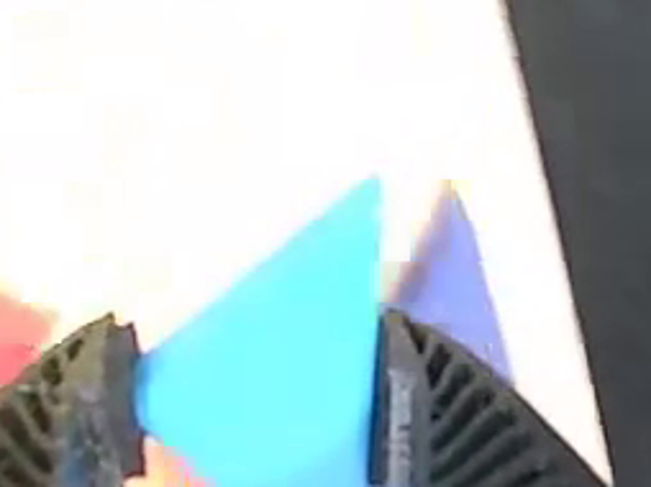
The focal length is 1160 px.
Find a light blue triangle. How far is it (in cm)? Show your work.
Location: (257, 388)
Opposite edges: (143, 369), (373, 385)
Size in the image = √((373 - 143)² + (385 - 369)²) = 231 px
True size ≈ 2.5 cm
Distance from the camera = focal length × true size / size in the image = 1160 × 2.5 / 231 = 12.6 cm
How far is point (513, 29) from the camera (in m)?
0.155
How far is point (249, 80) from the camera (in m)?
0.154
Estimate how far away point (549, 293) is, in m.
0.169
